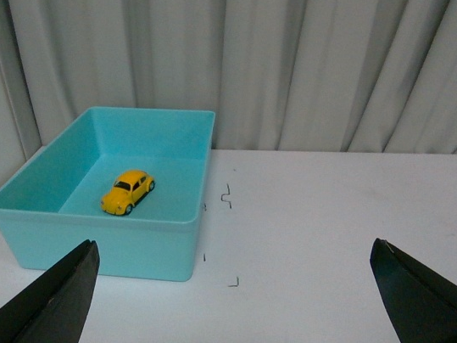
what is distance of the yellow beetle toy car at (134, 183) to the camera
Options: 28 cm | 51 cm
51 cm

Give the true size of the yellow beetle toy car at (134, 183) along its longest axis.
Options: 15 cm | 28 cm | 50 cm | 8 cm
8 cm

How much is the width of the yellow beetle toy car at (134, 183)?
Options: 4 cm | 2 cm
4 cm

